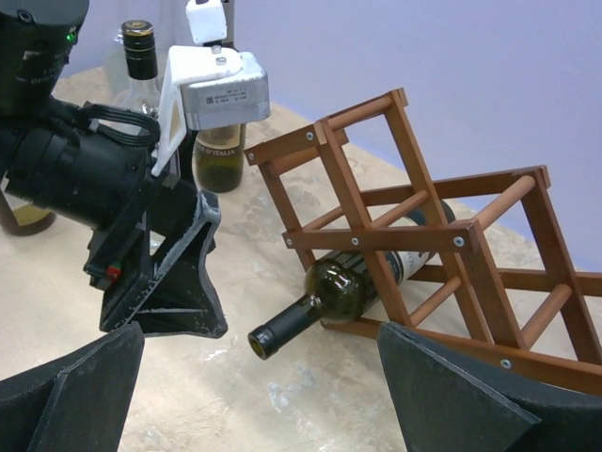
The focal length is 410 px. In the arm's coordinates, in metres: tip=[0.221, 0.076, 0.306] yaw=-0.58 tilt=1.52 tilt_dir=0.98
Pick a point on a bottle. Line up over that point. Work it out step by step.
Bottle: pixel (338, 298)
Going straight down, the gripper lands: below the image
Gap right in the image ≈ 0.093 m
Gap up in the image ≈ 0.161 m
Image right, in the arm's axes = (cos(yaw), sin(yaw)) = (cos(-0.58), sin(-0.58)) = (0.836, -0.548)
Image up, in the arm's axes = (-sin(yaw), cos(yaw)) = (0.548, 0.836)
Move = gap right × image right + gap up × image up = 0.093 × (0.836, -0.548) + 0.161 × (0.548, 0.836) = (0.166, 0.084) m
New position = tip + move = (0.221, 0.076) + (0.166, 0.084) = (0.387, 0.160) m
Length of the move = √(0.166² + 0.084²) = 0.186 m
Lined up already (within 0.02 m)? 0.186 ≥ 0.02, so no
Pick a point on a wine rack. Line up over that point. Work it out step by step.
Wine rack: pixel (501, 330)
Going straight down, the gripper lands: below the image
Gap right in the image ≈ 0.191 m
Gap up in the image ≈ 0.082 m
Image right, in the arm's axes = (cos(yaw), sin(yaw)) = (cos(-0.58), sin(-0.58)) = (0.836, -0.548)
Image up, in the arm's axes = (-sin(yaw), cos(yaw)) = (0.548, 0.836)
Move = gap right × image right + gap up × image up = 0.191 × (0.836, -0.548) + 0.082 × (0.548, 0.836) = (0.205, -0.036) m
New position = tip + move = (0.221, 0.076) + (0.205, -0.036) = (0.426, 0.040) m
Length of the move = √(0.205² + (-0.036)²) = 0.208 m
Lined up already (within 0.02 m)? 0.208 ≥ 0.02, so no
